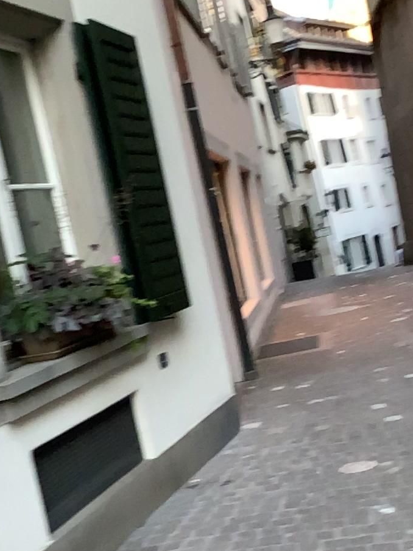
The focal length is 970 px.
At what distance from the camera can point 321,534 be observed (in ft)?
13.1

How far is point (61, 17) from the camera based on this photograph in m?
4.93

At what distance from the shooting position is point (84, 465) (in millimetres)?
4381

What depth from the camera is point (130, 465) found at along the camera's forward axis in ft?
15.7

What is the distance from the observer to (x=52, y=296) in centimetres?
421

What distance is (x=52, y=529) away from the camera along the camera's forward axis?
396cm

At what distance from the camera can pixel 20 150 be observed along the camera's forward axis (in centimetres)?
456
